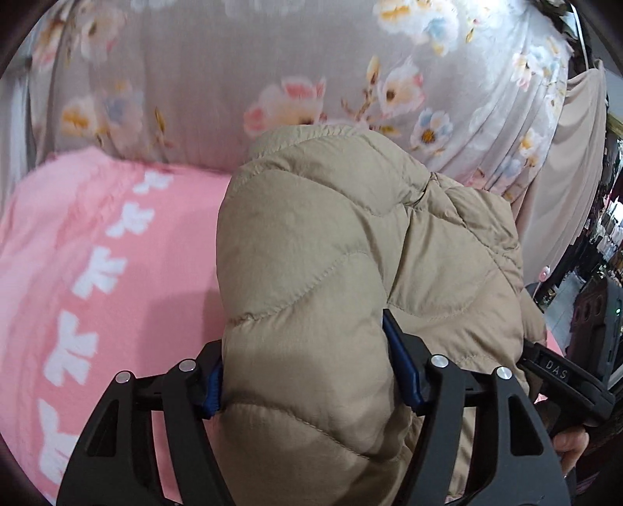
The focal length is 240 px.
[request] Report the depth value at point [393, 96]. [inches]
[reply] 20.4 in.
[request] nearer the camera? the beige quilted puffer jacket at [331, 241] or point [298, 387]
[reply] Point [298, 387].
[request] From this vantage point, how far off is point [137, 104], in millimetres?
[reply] 373 mm.
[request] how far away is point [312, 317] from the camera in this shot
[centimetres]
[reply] 8.3 cm.
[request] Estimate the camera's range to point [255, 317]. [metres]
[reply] 0.086 m.
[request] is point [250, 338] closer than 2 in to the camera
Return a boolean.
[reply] False
